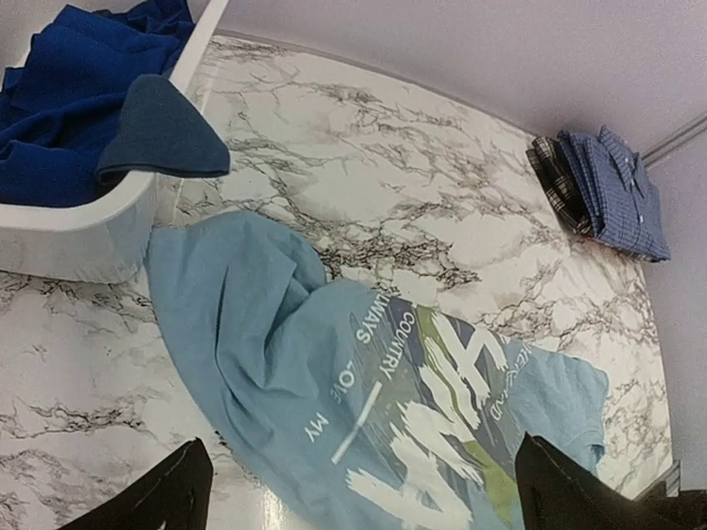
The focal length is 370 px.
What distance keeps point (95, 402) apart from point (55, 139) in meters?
0.200

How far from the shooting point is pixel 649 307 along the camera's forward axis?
2.149ft

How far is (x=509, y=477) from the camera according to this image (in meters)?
0.349

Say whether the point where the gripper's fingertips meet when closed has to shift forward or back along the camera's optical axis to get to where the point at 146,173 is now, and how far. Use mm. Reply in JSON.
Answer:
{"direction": "forward", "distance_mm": 55}

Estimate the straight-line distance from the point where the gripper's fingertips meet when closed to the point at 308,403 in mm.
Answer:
212

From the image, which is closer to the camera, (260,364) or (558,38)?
(260,364)

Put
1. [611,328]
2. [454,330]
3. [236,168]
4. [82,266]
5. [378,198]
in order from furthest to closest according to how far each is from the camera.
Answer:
[611,328], [378,198], [454,330], [236,168], [82,266]

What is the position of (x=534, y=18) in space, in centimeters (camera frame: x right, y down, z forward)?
(25.9, -37.9, 42.5)

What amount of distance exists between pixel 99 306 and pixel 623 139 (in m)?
0.984

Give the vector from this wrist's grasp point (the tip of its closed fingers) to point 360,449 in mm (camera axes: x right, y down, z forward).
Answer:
(-1, 99, 203)

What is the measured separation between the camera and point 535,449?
3.27 inches

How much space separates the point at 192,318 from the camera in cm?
28.5

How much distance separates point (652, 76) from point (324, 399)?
781 millimetres

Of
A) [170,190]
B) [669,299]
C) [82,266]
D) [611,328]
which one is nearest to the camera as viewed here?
[82,266]

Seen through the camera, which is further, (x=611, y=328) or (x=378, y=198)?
(x=611, y=328)

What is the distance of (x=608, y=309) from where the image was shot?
56.3 cm

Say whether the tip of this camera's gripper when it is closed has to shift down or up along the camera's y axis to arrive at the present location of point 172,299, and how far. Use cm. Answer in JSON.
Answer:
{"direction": "up", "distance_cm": 3.0}

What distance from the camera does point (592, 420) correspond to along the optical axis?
17.17 inches

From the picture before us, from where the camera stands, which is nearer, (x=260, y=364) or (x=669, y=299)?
(x=260, y=364)

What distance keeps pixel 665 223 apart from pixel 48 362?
110.9cm

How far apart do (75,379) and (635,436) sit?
2.607ft

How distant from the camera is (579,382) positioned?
44.6 cm

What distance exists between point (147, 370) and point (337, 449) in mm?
171

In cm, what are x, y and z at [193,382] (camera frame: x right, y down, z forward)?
(-13.5, 8.9, 27.3)

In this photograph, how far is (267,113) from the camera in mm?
398

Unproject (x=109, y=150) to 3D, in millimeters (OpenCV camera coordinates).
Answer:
(-120, -58, 144)

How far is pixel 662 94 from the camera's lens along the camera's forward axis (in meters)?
0.528
